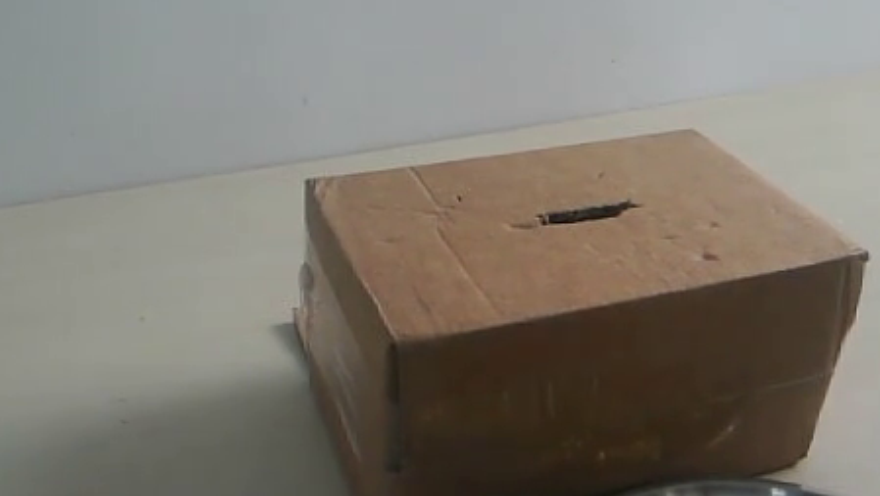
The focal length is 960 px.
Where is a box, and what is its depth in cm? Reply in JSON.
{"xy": [581, 324], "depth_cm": 33.5}
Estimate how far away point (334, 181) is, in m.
0.413
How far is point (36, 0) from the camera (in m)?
0.557
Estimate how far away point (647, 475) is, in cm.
39.1
